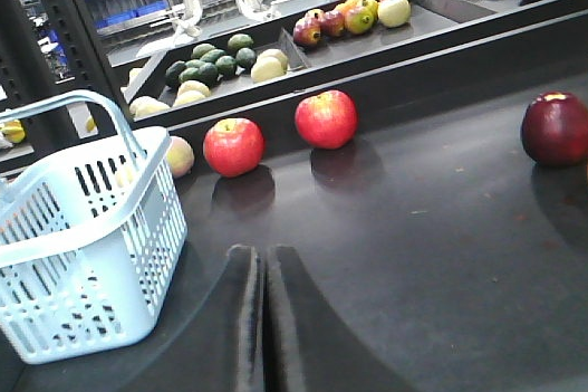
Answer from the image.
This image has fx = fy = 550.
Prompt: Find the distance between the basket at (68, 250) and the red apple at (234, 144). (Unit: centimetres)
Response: approx. 39.5cm

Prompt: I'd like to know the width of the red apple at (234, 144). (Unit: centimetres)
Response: approx. 9.6cm

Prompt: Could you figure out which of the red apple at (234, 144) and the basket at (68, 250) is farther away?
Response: the red apple

